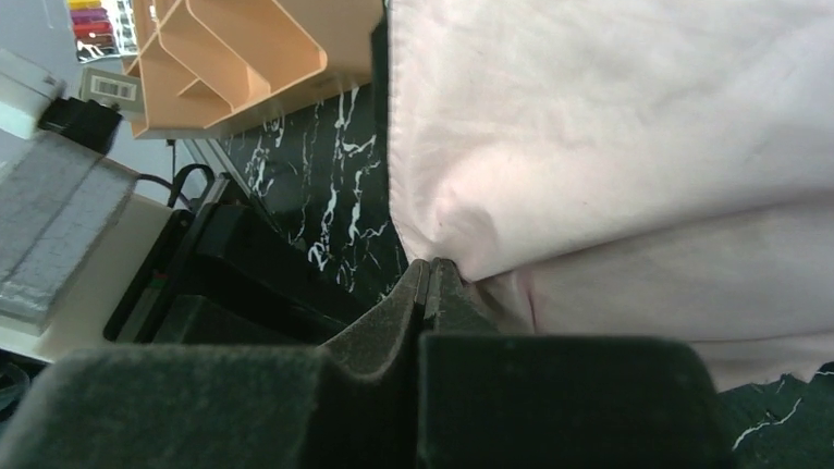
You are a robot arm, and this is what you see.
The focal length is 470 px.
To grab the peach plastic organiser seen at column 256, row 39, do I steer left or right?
left
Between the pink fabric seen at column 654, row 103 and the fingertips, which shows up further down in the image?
the fingertips
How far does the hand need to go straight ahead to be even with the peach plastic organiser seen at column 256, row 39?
20.8 cm
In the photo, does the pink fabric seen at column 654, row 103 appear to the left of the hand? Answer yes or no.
no
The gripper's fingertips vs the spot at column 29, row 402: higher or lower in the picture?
higher
